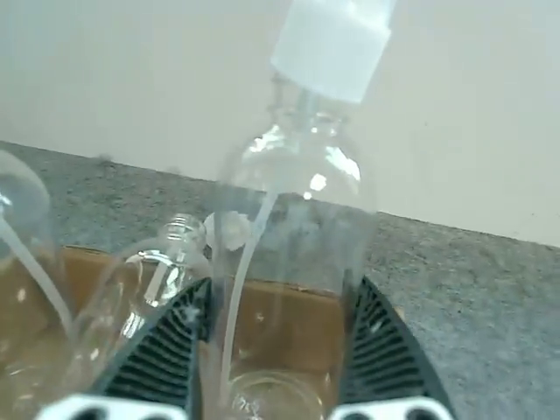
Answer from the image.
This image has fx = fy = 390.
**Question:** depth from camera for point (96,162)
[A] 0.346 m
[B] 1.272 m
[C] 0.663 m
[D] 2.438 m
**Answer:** A

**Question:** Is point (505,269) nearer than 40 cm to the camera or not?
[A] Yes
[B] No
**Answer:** A

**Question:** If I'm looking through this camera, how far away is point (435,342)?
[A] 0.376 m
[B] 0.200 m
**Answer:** B

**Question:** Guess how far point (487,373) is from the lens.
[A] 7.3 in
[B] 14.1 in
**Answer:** A

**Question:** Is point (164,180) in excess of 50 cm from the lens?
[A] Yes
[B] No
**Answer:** B

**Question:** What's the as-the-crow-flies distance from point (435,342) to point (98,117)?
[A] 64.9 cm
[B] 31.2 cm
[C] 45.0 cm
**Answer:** B

